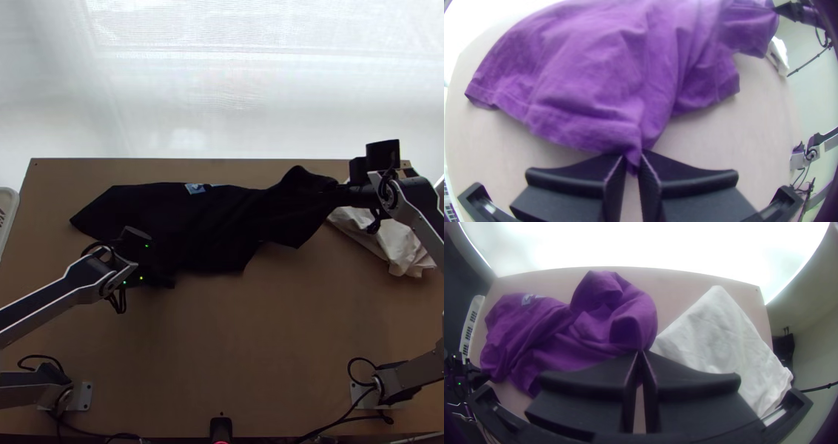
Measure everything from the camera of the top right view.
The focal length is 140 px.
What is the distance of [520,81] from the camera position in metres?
0.131

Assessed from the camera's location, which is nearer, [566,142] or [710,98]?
[566,142]

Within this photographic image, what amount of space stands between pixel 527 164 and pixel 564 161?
0.053 metres

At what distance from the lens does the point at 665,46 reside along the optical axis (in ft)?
0.440

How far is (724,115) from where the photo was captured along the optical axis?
18.7 cm

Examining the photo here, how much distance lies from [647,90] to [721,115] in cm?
14.1

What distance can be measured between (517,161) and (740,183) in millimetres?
329

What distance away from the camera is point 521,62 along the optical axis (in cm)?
13.4

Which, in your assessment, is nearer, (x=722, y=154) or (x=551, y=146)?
(x=551, y=146)

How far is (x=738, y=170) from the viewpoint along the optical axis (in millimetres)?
167

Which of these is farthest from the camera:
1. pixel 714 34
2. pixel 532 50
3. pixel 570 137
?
pixel 714 34

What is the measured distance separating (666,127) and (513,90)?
193 mm

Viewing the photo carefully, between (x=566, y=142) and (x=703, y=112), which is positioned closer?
(x=566, y=142)

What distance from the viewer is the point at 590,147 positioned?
9.0 cm

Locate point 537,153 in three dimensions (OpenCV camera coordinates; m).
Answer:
(-0.109, 0.046, 0.135)

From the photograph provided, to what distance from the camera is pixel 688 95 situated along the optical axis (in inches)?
6.44

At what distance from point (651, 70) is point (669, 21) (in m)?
0.081

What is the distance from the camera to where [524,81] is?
0.130m

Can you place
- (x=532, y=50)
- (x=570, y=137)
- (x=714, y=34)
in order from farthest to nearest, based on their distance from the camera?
(x=714, y=34), (x=532, y=50), (x=570, y=137)

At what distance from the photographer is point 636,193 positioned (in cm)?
14.0

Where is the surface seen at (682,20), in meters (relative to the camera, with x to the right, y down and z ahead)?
(0.067, -0.121, 0.147)

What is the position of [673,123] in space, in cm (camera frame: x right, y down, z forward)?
(5.2, 1.2, 16.9)

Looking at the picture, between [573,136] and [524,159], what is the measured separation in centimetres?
10.6
